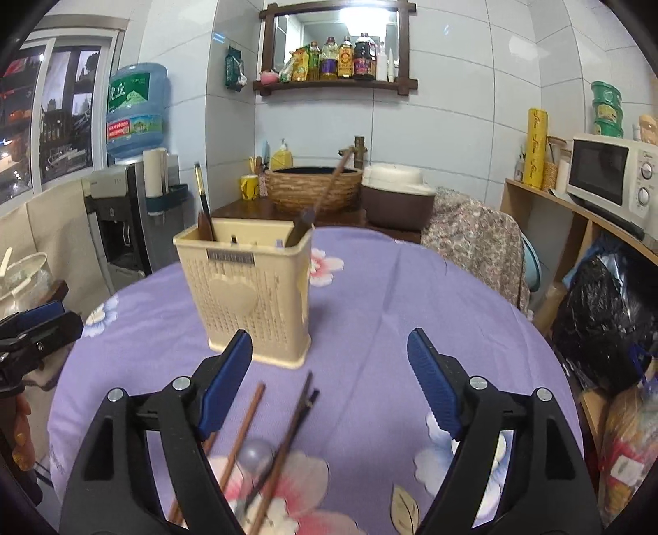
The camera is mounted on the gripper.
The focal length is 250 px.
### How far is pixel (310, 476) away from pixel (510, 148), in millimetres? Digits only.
1384

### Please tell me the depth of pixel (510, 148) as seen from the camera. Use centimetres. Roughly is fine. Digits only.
90

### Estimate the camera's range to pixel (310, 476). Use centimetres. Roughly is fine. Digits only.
17

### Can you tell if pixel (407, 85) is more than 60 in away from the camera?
no

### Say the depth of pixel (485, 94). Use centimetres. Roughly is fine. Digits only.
82

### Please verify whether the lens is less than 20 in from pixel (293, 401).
yes

